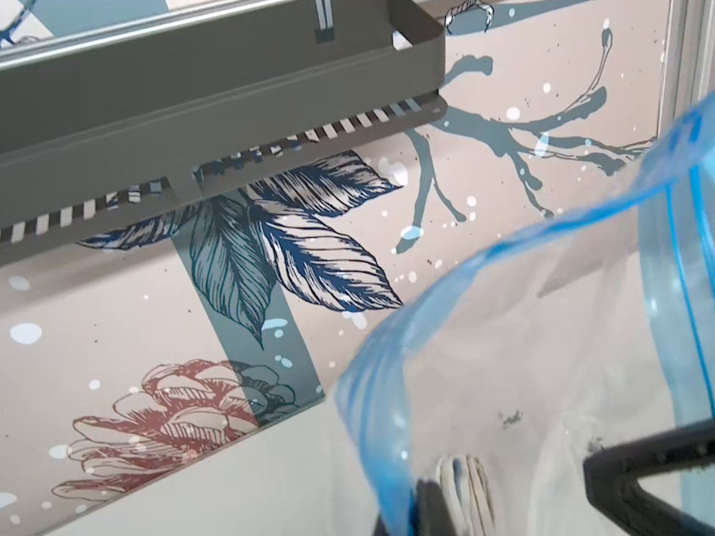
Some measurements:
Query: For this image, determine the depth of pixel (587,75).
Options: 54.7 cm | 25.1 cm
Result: 54.7 cm
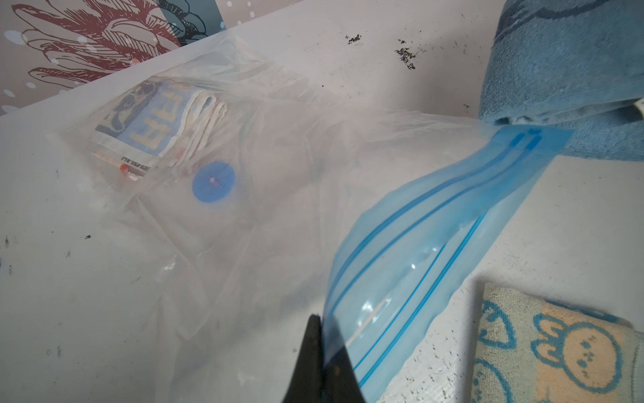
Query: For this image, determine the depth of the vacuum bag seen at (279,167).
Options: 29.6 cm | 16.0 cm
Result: 29.6 cm
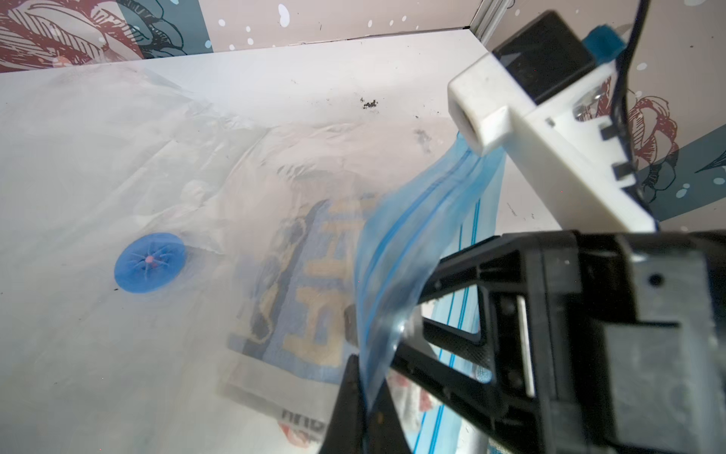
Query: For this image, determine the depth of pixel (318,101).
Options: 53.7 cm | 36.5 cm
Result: 36.5 cm
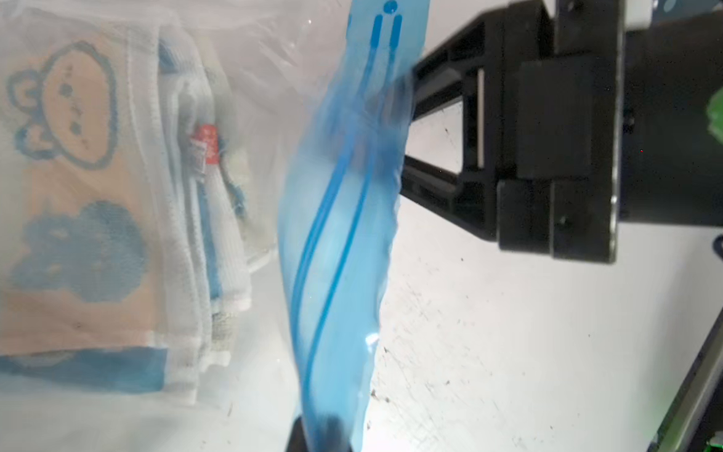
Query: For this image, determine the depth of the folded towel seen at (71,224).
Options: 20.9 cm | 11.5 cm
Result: 20.9 cm
